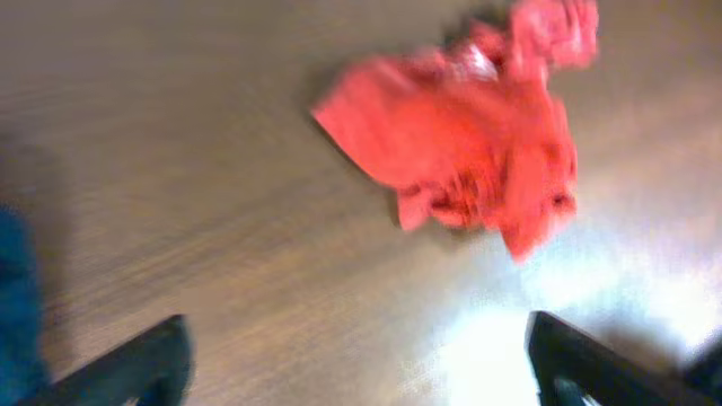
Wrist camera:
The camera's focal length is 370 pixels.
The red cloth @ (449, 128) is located 11 inches from the end effector's fingertips.
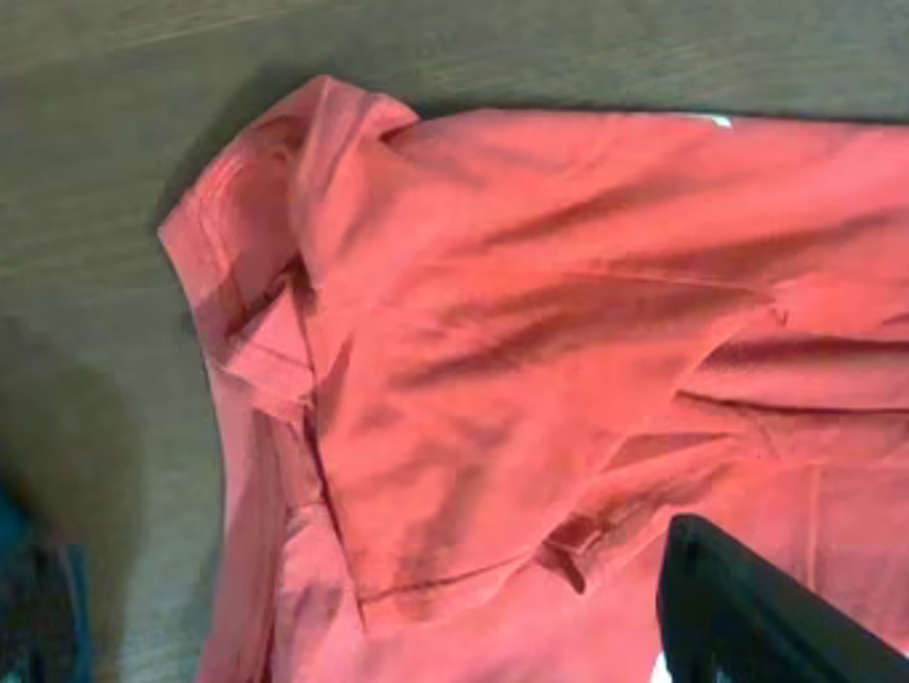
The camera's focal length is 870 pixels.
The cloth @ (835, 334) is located 13 inches from the end effector's fingertips.
